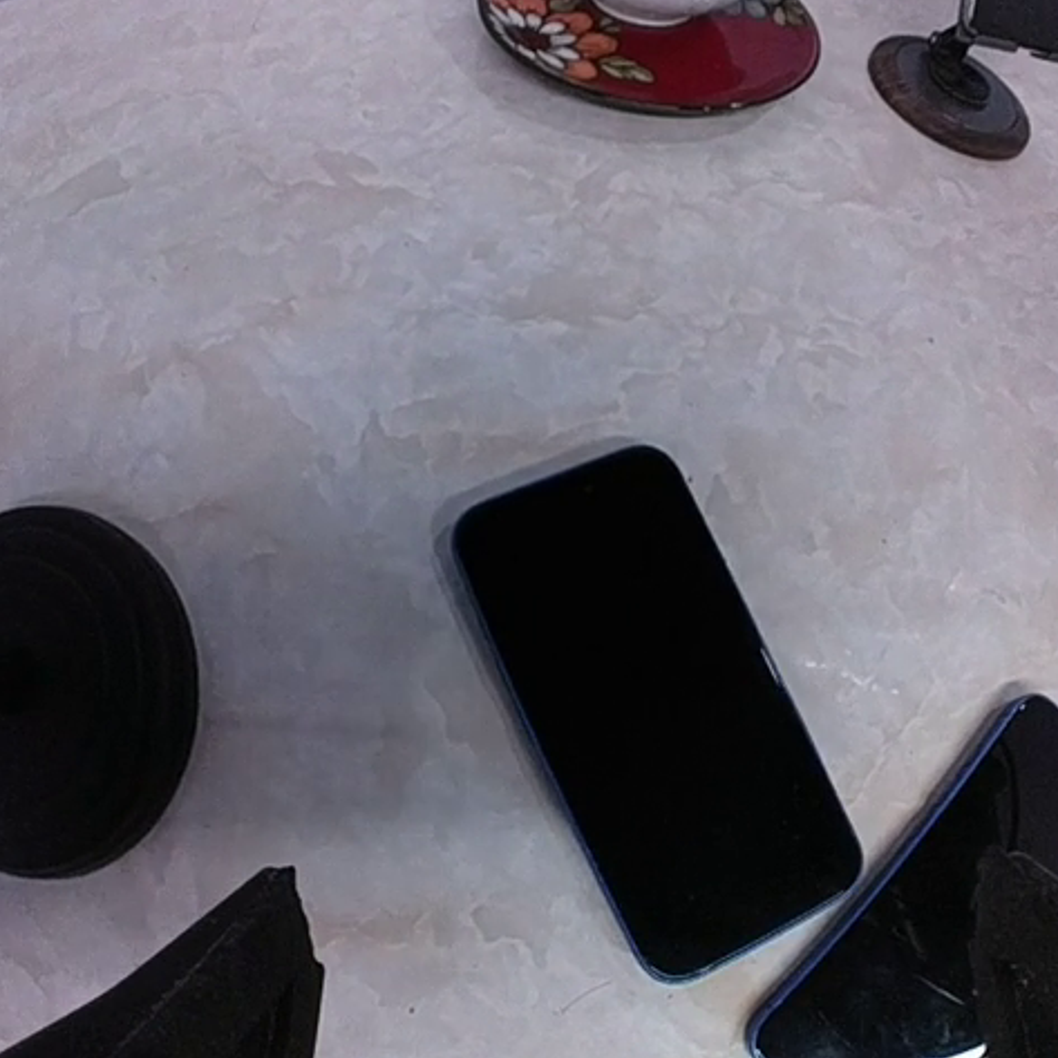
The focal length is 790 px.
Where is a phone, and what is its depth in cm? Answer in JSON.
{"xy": [672, 745], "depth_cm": 21.1}
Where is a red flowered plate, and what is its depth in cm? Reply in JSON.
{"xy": [743, 54], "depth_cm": 31.9}
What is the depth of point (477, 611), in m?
0.21
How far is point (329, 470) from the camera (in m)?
0.23
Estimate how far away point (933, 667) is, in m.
0.24
